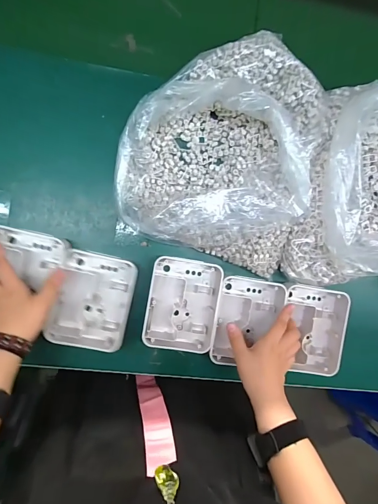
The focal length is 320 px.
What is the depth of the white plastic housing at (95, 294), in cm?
45.4
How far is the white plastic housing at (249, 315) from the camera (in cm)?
48.2
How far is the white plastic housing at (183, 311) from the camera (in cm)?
47.5
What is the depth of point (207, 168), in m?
0.39
